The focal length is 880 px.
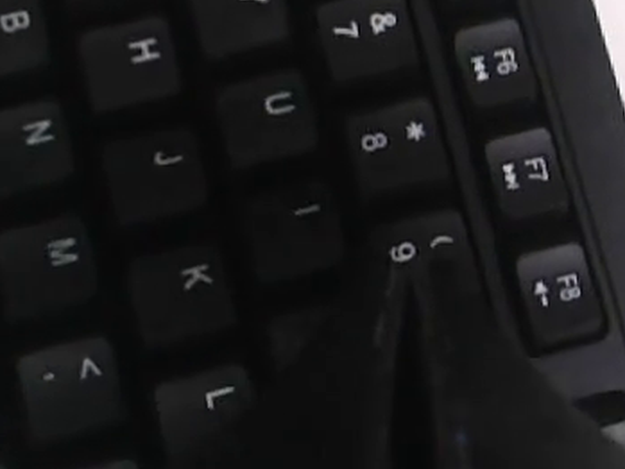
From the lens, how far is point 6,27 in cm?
14.3

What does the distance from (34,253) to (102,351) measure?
1.8 cm

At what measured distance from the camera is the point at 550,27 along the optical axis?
13.8 cm

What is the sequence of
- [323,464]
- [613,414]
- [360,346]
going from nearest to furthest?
[323,464] → [360,346] → [613,414]

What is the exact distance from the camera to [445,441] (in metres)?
0.074

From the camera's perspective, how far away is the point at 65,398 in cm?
14.3

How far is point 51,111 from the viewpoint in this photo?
14.2 cm

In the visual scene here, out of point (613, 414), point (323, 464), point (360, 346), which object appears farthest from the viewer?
point (613, 414)

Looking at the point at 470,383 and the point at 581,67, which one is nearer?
the point at 470,383

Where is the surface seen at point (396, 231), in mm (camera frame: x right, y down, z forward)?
(13, 0, 139)

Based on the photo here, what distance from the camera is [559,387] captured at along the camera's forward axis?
0.453ft

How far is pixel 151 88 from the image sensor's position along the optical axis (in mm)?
141

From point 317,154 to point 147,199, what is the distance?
2.7cm

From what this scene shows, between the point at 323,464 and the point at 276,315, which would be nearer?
the point at 323,464

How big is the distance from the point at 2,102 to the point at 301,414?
0.087 metres

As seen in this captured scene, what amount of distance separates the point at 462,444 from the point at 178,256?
7.8 cm

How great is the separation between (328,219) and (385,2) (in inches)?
1.42

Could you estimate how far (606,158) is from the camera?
5.43 inches

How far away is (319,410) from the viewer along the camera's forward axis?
8.1cm

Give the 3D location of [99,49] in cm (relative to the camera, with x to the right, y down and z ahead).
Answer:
(-3.4, -2.9, 14.2)

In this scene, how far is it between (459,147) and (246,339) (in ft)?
0.147

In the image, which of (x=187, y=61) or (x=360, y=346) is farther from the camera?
(x=187, y=61)

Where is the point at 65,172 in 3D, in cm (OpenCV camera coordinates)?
(-3.8, -1.0, 14.2)
